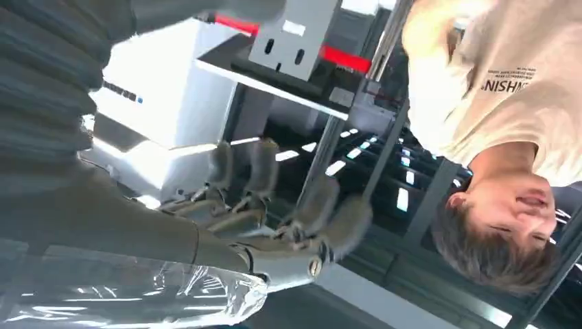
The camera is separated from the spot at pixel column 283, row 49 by 865 mm.
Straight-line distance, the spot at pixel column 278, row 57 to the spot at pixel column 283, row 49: 27 mm.
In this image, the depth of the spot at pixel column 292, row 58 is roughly 863 mm.
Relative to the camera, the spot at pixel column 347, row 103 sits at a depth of 858 mm.
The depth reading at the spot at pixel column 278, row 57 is 867 mm.
